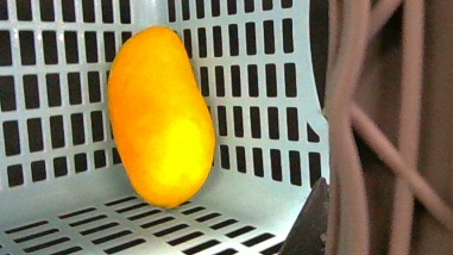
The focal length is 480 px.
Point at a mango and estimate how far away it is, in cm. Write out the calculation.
Location: (161, 117)
Edge pixels: (129, 39), (189, 200)
Apparent size = √((189 − 129)² + (200 − 39)²) = 172 px
Physical size ≈ 10.9 cm
Distance = focal length × physical size ÷ apparent size = 480 × 10.9 ÷ 172 = 30.4 cm
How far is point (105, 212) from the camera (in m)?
0.29
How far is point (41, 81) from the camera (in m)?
0.29
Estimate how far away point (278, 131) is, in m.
0.31
